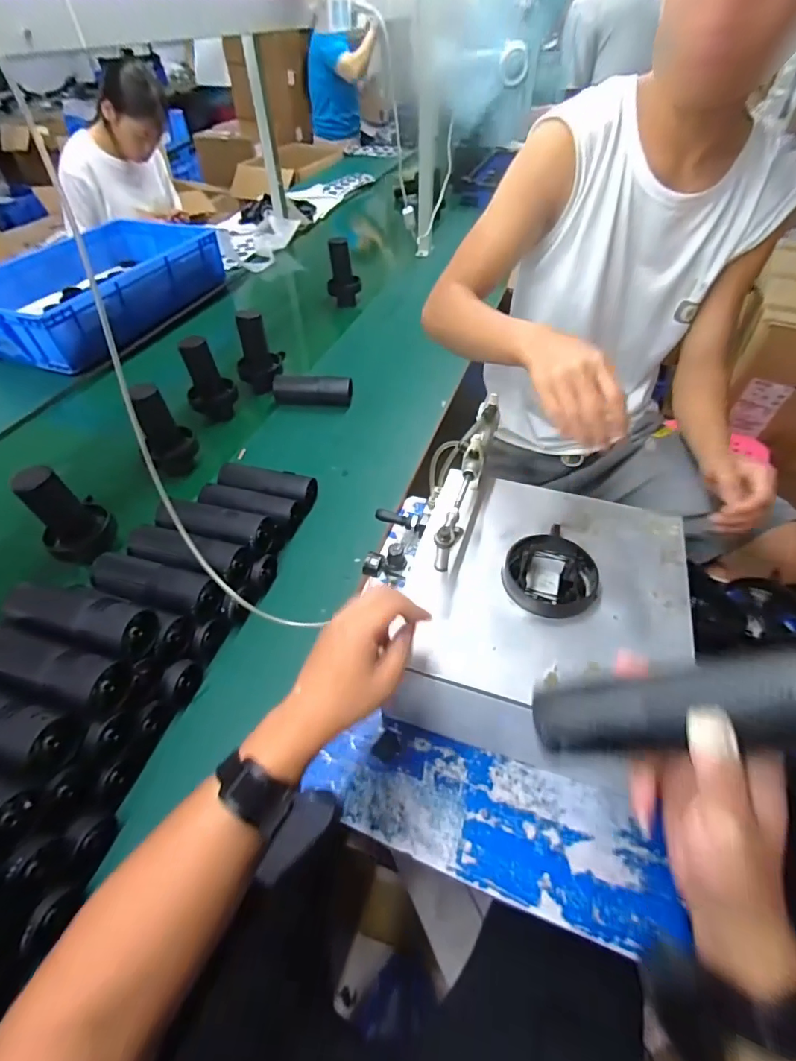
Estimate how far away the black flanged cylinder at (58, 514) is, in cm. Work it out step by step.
Opposite edges: (13, 478), (111, 550)
Physical size ≈ 18.0 cm
Size in the image = √((111 - 13)² + (550 - 478)²) = 122 px
Focal length ≈ 470 px
Distance = focal length × physical size / size in the image = 470 × 18.0 / 122 = 69.3 cm
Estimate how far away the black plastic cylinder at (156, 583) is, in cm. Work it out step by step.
Opposite edges: (91, 567), (221, 603)
Physical size ≈ 17.4 cm
Size in the image = √((221 - 91)² + (603 - 567)²) = 135 px
Distance = focal length × physical size / size in the image = 470 × 17.4 / 135 = 60.6 cm
